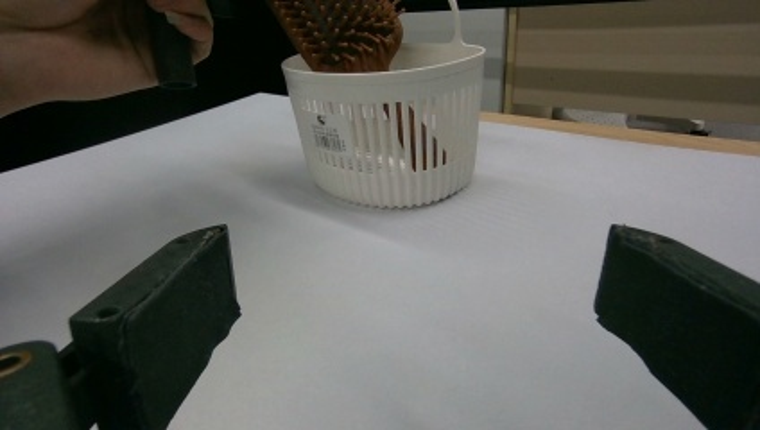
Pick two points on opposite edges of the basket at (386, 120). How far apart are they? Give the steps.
True size ≈ 14.1 cm
Edge pixels: (303, 150), (481, 87)
Apparent size = √((481 − 303)² + (150 − 87)²) = 189 px
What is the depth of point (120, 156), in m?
0.462
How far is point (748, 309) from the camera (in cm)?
6.2
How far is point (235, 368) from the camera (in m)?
0.182
